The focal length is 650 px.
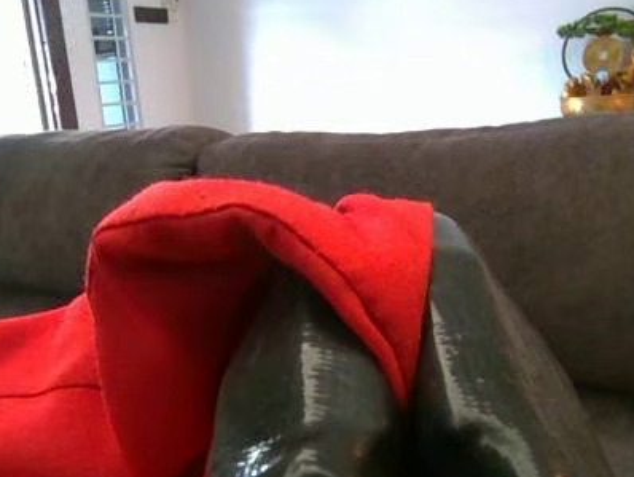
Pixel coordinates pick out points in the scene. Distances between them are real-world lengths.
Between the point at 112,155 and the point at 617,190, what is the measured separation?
56.0 cm

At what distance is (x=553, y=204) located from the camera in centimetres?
48.8

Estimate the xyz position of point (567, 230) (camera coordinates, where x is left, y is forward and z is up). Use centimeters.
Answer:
(-18.3, 48.2, 0.6)

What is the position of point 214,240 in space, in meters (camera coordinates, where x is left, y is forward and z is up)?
(0.011, 0.069, 0.000)

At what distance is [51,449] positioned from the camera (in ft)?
0.306

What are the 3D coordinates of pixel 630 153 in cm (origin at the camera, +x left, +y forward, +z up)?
(-22.3, 47.3, 6.0)

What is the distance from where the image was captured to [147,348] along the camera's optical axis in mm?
79

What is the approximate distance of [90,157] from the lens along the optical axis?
0.789m

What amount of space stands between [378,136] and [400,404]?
555 millimetres

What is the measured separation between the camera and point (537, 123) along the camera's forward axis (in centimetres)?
52.5

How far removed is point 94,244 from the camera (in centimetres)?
7.4

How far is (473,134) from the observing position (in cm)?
54.2

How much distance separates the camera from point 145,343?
78 millimetres

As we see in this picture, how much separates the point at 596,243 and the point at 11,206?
70.2 cm

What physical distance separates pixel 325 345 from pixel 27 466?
0.063 meters

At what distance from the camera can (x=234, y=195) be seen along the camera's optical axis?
69 millimetres
